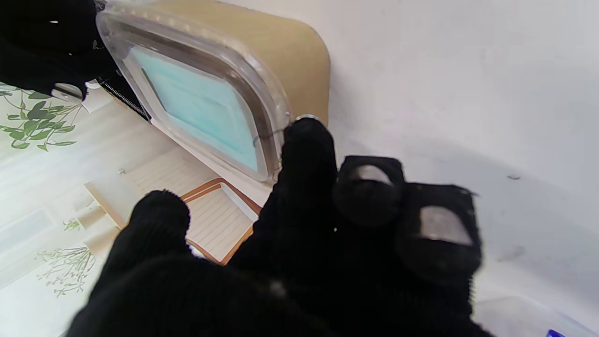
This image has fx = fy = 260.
Q1. What's the distance from my viewpoint to point x=83, y=195?
A1. 49 centimetres.

Q2. Estimate depth: point x=100, y=178.
A2. 52 centimetres.

Q3. What's the camera depth reading for point x=99, y=56?
A3. 20 centimetres.

Q4. Give me the range from the camera to point x=219, y=247.
A4. 46 centimetres.

Q5. camera to point x=538, y=281 distance pls
A5. 17 centimetres.

Q6. Along the viewing direction, how far away is point x=483, y=223?
A6. 17 centimetres.

Q7. How far back from the lens is point x=561, y=216?
A7. 13 centimetres.

Q8. Give an estimate of the distance between point x=561, y=216 and point x=483, y=223.
A8. 4 centimetres.

